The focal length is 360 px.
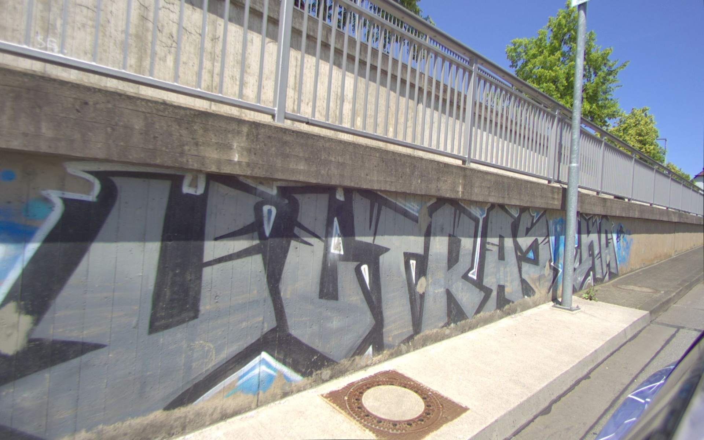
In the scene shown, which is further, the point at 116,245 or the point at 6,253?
the point at 116,245

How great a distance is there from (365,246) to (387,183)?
55cm

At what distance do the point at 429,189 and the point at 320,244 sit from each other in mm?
1277

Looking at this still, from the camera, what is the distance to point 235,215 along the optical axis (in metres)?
2.33

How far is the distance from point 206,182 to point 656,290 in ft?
26.2

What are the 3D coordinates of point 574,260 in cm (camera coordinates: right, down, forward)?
(392, 75, 628)

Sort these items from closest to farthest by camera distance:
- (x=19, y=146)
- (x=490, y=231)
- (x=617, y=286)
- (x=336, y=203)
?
(x=19, y=146) → (x=336, y=203) → (x=490, y=231) → (x=617, y=286)

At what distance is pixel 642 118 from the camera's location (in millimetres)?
29547

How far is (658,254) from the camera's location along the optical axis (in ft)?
34.1

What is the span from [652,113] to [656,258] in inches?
1088

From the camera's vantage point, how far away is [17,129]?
1.58 metres

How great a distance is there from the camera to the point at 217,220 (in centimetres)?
226

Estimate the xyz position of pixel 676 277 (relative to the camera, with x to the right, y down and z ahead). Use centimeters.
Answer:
(731, 131, 809)

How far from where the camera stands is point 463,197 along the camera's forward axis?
12.6 ft

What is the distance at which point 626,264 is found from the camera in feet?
27.1

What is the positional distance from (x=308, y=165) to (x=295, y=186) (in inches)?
7.0

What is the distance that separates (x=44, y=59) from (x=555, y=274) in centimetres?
632

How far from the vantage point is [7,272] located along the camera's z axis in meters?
1.64

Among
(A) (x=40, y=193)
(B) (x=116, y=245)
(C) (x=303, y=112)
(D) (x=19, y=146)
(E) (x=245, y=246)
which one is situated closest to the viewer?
(D) (x=19, y=146)

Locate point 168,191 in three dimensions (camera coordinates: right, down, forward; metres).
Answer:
(-1.02, -0.13, 2.08)

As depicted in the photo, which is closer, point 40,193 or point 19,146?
point 19,146

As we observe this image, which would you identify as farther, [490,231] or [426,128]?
[490,231]

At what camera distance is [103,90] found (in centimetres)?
175
